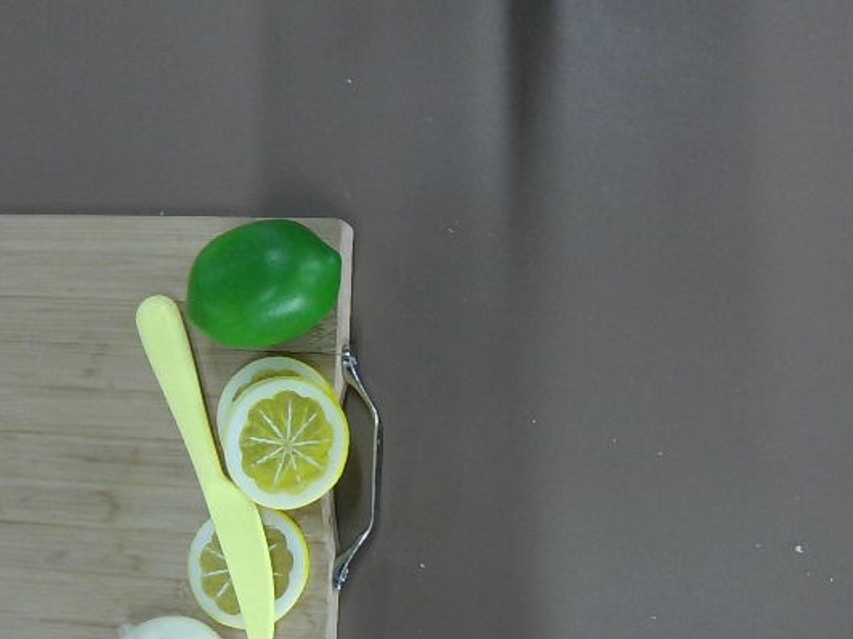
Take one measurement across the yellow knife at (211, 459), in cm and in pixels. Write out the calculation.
Physical size: about 16.9 cm
Edges: (153, 296), (273, 632)
Size in pixels = sqrt((273 - 153)^2 + (632 - 296)^2) = 357 px
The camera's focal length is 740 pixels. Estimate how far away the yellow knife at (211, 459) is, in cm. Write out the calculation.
Depth = focal length * physical size / size in pixels = 740 * 16.9 / 357 = 35.0 cm
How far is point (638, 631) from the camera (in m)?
0.35
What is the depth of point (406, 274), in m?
0.37
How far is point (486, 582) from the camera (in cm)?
35.8
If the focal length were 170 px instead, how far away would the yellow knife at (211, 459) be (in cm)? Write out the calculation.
Depth = focal length * physical size / size in pixels = 170 * 16.9 / 357 = 8.0 cm
